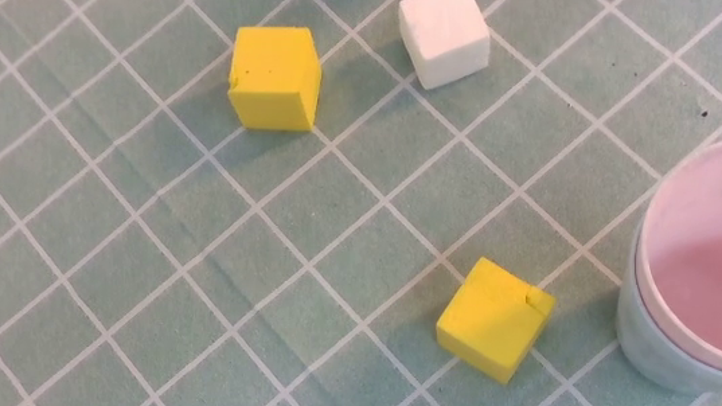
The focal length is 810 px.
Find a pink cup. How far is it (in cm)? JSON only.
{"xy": [689, 256], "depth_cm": 33.7}
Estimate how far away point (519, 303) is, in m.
0.330
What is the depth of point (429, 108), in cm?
40.0
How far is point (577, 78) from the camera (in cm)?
39.1
